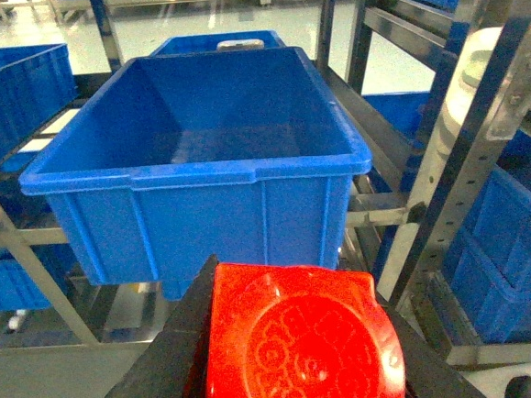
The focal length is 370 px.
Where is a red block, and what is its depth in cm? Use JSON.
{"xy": [296, 330], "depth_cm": 6.4}
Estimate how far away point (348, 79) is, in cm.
113.8
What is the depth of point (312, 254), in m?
0.429
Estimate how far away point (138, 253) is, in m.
0.420
